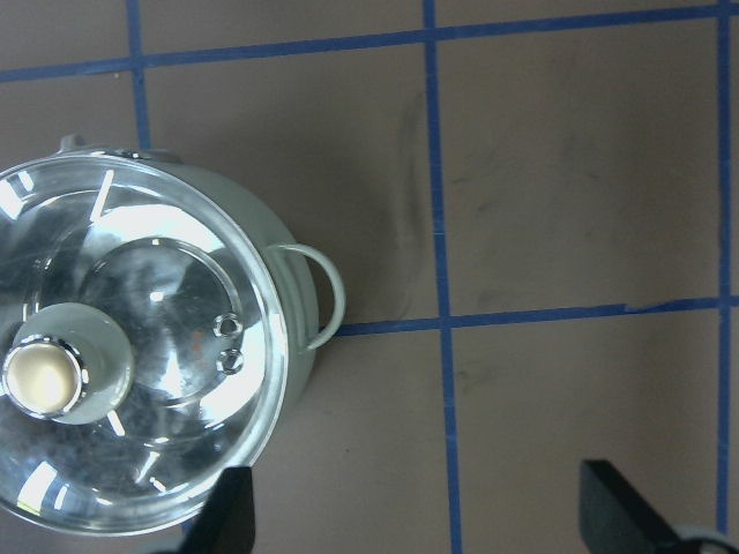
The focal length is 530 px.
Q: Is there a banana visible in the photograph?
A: No, there is not.
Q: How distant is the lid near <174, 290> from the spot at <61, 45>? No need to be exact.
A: about 24 centimeters
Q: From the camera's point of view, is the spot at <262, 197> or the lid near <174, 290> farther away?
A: the spot at <262, 197>
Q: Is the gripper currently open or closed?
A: The gripper is open.
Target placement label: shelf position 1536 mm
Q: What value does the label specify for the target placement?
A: The label specifies a shelf position of 1536 mm.
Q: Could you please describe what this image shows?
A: A pale pot with a transparent lid rests on a brownish surface marked with a grid of blue lines, with dark gripper fingers visible at the bottom edge.
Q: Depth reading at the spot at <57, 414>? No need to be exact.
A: about 28 centimeters
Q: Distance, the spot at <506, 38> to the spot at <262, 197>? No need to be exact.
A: about 24 centimeters
